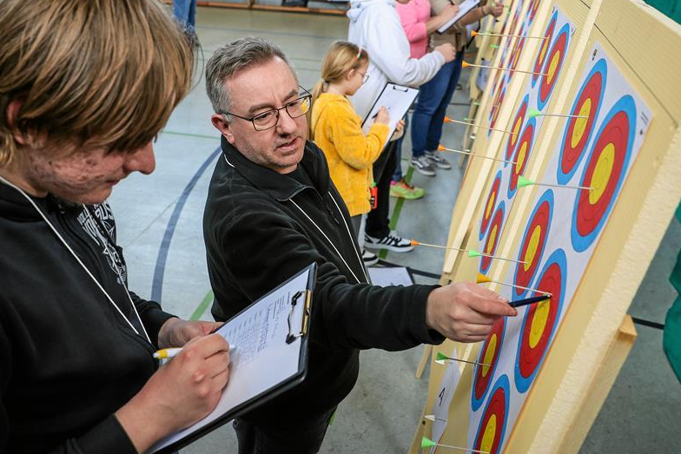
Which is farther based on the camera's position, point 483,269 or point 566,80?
point 483,269

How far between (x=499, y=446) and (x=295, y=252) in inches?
20.3

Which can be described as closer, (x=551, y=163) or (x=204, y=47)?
(x=551, y=163)

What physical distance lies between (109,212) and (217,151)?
151 inches

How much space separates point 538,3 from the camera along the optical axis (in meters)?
2.28

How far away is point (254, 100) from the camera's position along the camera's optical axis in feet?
4.63

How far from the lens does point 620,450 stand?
221 centimetres

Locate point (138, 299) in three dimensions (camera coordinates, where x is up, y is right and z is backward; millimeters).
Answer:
(-149, -414, -1283)

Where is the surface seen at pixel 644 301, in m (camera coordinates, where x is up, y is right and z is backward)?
(-0.38, 1.54, -3.13)

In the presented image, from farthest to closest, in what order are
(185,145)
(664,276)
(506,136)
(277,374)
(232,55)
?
1. (185,145)
2. (664,276)
3. (506,136)
4. (232,55)
5. (277,374)

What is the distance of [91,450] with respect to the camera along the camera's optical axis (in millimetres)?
828

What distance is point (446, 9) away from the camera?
384 cm

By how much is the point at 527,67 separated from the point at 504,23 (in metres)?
1.98

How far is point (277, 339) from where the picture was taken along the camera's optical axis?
90cm

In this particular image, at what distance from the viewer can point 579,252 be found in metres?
0.77

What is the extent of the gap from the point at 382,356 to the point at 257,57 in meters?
1.62

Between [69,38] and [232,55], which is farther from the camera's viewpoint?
[232,55]

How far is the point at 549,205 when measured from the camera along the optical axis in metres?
1.02

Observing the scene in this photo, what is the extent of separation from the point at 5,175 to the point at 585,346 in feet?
2.37

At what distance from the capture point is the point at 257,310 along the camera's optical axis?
41.2 inches

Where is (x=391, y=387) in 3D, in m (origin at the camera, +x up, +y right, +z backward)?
(-0.64, 0.20, -2.51)

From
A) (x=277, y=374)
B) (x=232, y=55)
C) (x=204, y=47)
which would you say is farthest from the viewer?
(x=204, y=47)

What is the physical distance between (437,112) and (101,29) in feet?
12.9
